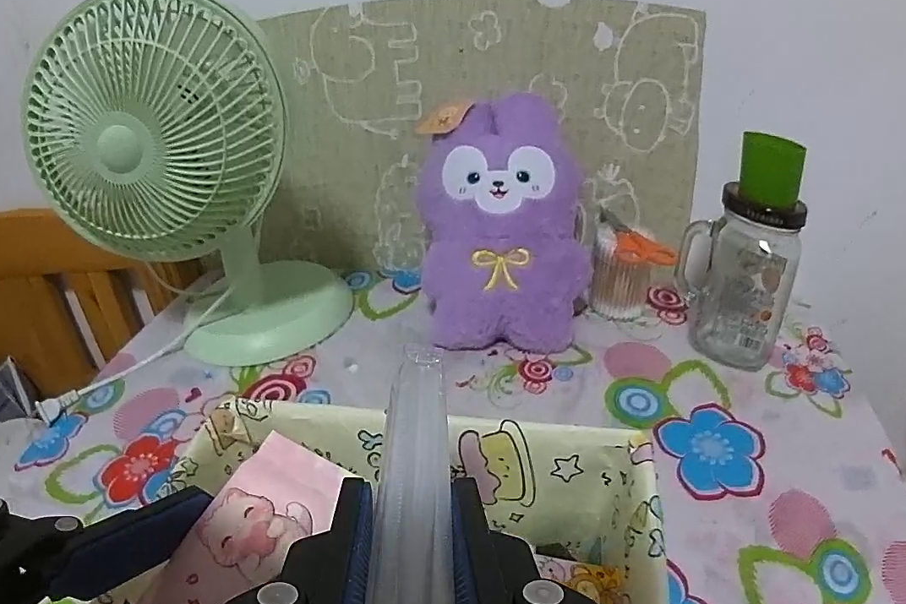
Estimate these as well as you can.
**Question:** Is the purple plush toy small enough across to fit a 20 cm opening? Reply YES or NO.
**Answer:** YES

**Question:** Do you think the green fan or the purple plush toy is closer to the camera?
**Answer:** green fan

